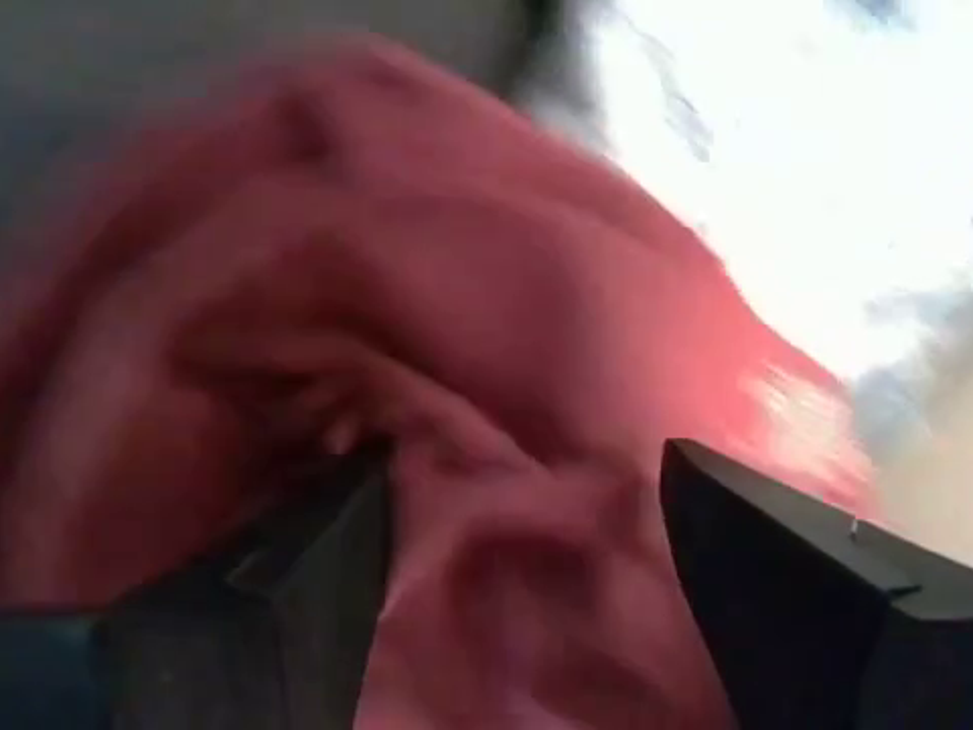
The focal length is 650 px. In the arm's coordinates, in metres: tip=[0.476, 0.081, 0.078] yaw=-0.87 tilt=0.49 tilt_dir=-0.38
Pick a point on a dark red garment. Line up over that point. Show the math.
Dark red garment: at (347, 264)
Spot straight below the gripper: (522, 472)
Error right in the picture ≈ -0.028 m
Error up in the picture ≈ 0.034 m
Picture right, in the arm's axes = (cos(yaw), sin(yaw)) = (cos(-0.87), sin(-0.87)) = (0.645, -0.764)
Picture up, in the arm's axes = (-sin(yaw), cos(yaw)) = (0.764, 0.645)
Move = error right * picture right + error up * picture up = -0.028 * (0.645, -0.764) + 0.034 * (0.764, 0.645) = (0.008, 0.043) m
New position = tip + move = (0.476, 0.081) + (0.008, 0.043) = (0.484, 0.124) m
Distance to move = sqrt(0.008^2 + 0.043^2) = 0.044 m
Lined up before moving (within 0.02 m)? 0.044 >= 0.02, so no
